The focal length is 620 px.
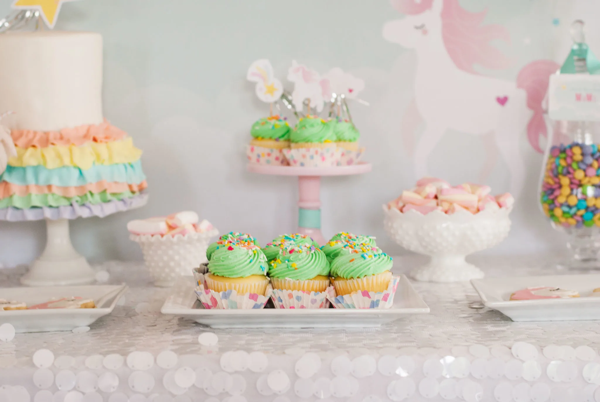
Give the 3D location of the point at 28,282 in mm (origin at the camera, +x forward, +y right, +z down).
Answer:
(1174, -513, 154)

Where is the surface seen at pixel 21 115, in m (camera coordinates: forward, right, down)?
(1.13, -0.51, -0.16)

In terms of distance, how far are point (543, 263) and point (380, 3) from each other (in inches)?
25.9

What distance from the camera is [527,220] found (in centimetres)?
141

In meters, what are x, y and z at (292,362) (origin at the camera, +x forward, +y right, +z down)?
(0.75, -0.01, 0.20)

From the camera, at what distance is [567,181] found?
1.19 metres

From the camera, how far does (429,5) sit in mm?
1354

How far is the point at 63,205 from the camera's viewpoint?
1.12 m

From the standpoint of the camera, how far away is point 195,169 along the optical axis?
140 cm

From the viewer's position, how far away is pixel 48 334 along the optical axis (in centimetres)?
84

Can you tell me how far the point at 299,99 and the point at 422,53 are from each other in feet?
0.97

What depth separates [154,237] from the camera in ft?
3.61

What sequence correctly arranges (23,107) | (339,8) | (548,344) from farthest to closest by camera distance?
1. (339,8)
2. (23,107)
3. (548,344)

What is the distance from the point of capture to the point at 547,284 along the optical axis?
1046 mm

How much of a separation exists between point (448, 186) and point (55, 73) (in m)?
0.76

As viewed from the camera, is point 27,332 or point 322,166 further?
point 322,166

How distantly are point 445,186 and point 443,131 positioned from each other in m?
0.26

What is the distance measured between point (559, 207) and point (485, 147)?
0.79 feet

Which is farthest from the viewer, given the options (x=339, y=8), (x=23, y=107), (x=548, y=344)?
(x=339, y=8)

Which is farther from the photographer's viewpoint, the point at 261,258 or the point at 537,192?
the point at 537,192

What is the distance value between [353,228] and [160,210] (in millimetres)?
441

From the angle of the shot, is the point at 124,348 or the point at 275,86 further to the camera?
the point at 275,86

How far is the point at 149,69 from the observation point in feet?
4.50
